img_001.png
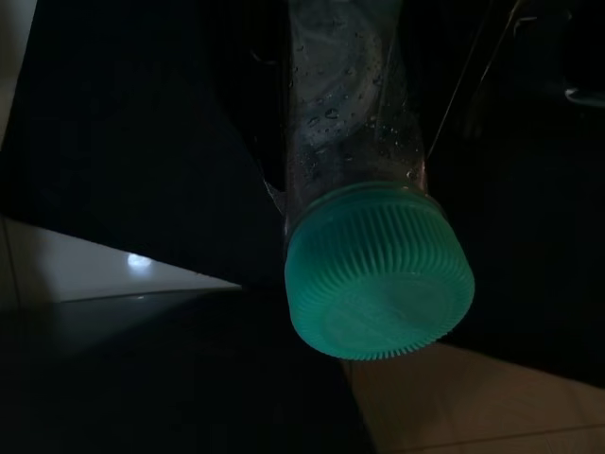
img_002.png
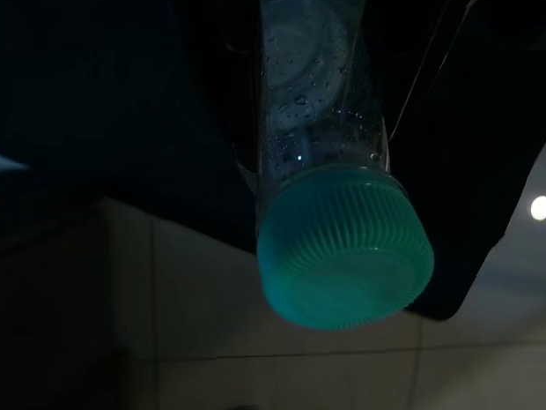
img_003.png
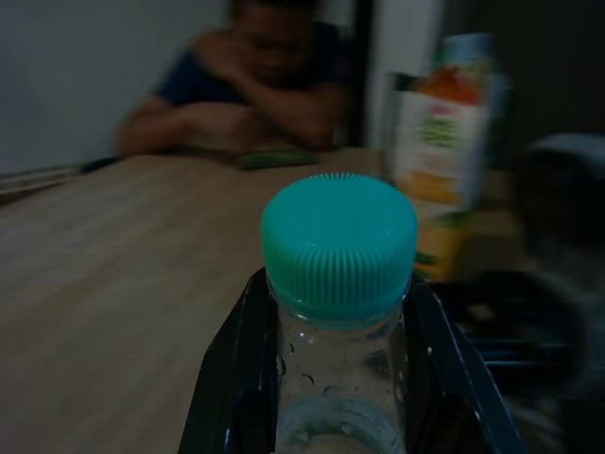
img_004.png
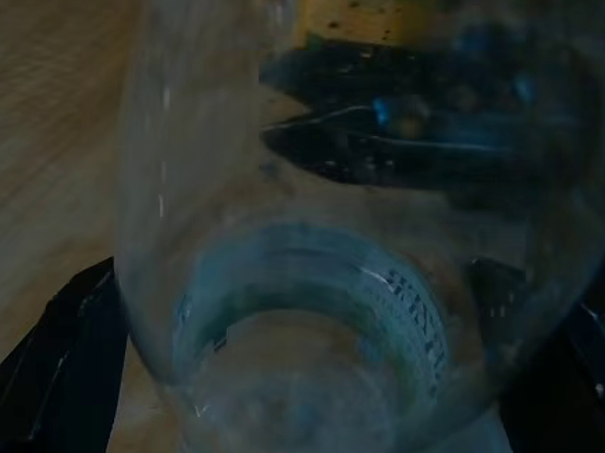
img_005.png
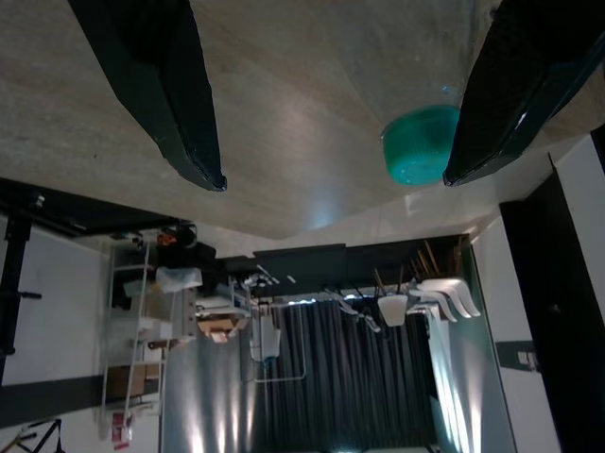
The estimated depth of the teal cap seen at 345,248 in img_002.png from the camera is 0.06 m.
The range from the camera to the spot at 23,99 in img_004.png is 0.32 m.
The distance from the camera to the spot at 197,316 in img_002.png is 0.80 m.
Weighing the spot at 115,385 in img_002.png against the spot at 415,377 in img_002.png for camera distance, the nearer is the spot at 115,385 in img_002.png.
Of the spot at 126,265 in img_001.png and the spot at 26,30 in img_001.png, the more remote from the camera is the spot at 126,265 in img_001.png.
